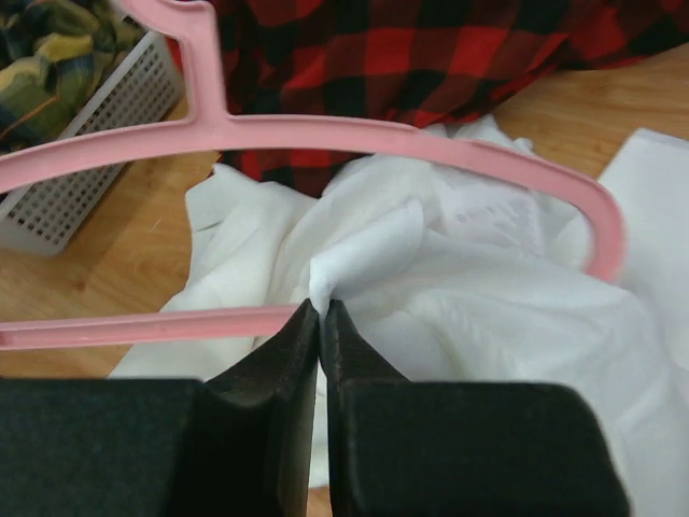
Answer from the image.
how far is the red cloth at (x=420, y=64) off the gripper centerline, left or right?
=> Right 3.0 in.
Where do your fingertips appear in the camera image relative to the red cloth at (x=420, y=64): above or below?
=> Below.
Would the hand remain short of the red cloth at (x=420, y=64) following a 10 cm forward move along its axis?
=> Yes.
